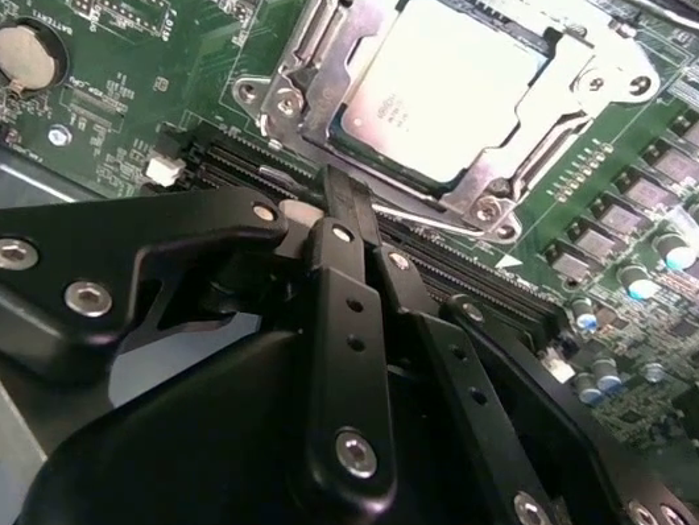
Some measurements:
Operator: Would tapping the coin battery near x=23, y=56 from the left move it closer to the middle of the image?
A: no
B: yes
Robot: B
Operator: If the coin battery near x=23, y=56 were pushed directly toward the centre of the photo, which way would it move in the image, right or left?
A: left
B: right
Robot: B
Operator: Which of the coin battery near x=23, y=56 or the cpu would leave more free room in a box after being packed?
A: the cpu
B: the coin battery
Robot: B
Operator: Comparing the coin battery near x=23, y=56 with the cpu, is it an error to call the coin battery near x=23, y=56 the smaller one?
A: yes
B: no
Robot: B
